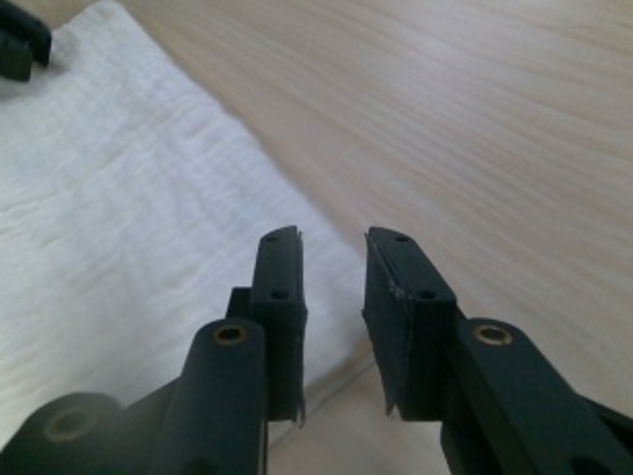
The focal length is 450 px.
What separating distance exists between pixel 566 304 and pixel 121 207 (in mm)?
169

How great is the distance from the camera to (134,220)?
0.590ft

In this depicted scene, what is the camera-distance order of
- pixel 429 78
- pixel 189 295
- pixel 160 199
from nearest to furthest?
pixel 189 295 → pixel 160 199 → pixel 429 78

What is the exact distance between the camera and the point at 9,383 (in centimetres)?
14.9

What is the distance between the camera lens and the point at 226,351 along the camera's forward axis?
65 millimetres

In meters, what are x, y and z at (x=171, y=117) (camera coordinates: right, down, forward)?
(-0.072, -0.059, 0.215)

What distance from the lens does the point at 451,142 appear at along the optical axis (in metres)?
0.19

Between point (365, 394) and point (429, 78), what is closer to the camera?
point (365, 394)

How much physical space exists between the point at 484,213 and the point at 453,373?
10.5cm

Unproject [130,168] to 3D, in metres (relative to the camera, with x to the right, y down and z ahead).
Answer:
(-0.085, -0.031, 0.198)

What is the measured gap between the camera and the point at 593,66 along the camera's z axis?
0.667 ft

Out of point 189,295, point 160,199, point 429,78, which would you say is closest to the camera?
point 189,295

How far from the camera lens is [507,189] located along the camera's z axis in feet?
0.56

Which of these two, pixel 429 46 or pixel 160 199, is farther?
pixel 429 46

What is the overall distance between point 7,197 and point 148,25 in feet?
0.49

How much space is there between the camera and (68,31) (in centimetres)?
27.8

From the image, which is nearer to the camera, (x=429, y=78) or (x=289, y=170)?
(x=289, y=170)

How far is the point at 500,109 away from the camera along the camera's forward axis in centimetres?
19.5

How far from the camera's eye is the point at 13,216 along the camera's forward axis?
190mm

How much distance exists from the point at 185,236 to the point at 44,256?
0.199ft

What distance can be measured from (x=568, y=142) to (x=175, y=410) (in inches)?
7.15

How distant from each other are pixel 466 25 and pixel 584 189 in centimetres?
11.6

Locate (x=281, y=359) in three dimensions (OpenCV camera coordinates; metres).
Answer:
(-0.006, 0.021, 0.075)
